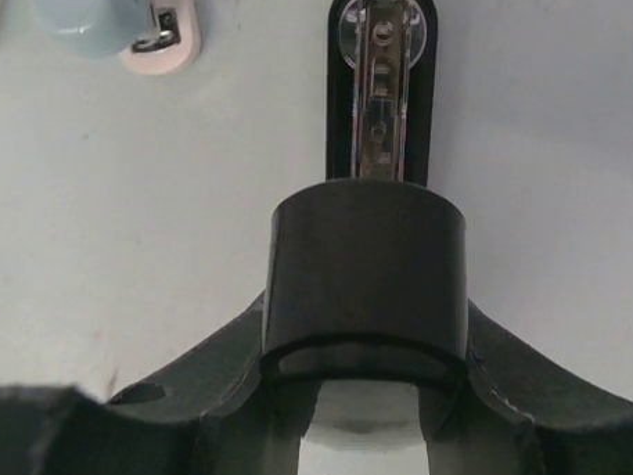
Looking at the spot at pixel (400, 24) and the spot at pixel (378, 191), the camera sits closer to the spot at pixel (378, 191).
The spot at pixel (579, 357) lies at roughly 20.4 cm from the camera.
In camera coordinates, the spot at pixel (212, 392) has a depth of 7.6 cm.
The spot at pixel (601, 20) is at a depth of 18.3 cm.
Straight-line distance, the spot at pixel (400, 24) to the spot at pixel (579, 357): 12.9 cm.
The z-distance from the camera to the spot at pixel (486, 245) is 20.6 cm.
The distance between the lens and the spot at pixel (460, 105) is 20.0 cm.
